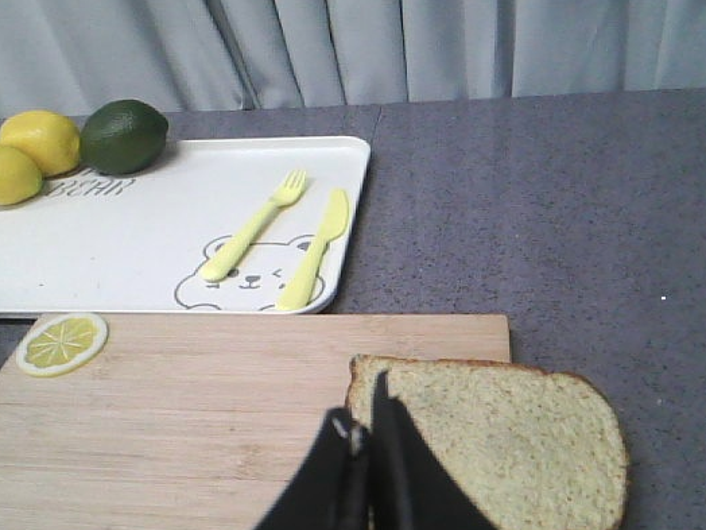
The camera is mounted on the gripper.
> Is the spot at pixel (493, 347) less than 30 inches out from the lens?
yep
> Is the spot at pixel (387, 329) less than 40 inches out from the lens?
yep
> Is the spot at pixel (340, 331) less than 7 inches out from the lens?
nope
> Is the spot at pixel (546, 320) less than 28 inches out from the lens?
yep
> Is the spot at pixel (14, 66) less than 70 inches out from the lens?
yep
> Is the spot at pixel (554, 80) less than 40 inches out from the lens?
yep
